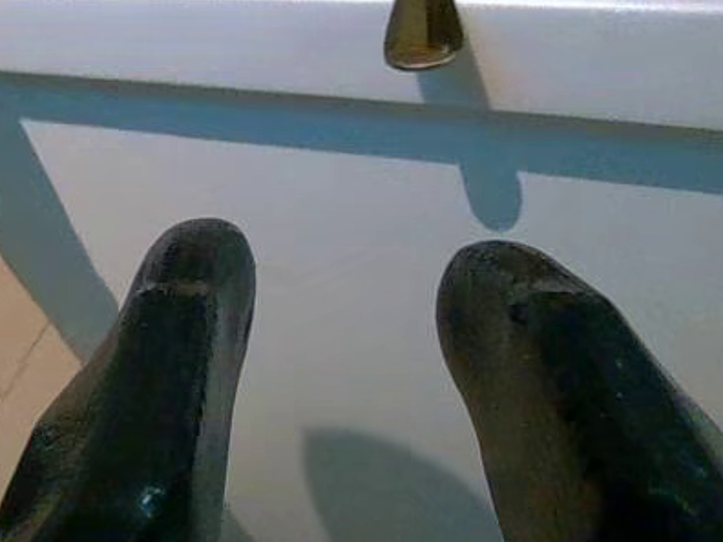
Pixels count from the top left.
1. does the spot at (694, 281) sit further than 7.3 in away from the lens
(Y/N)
Y
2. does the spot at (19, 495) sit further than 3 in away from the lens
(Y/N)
N
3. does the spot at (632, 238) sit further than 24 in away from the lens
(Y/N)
N
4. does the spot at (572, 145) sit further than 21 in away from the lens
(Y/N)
N
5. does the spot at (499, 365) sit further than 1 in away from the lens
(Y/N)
Y
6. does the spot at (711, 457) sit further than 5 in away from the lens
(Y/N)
N
